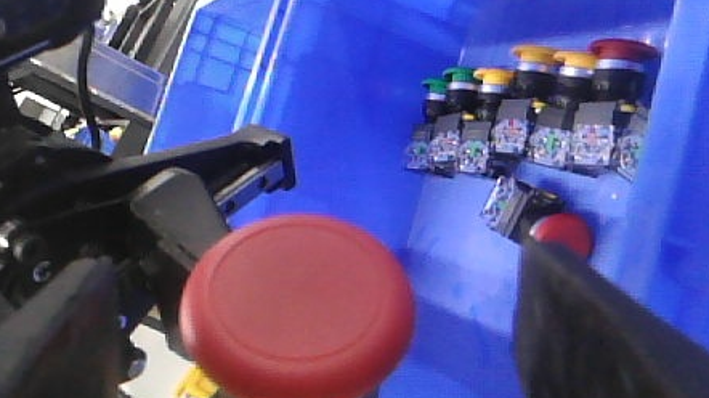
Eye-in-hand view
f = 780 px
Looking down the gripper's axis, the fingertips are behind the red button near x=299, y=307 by 6 millimeters.
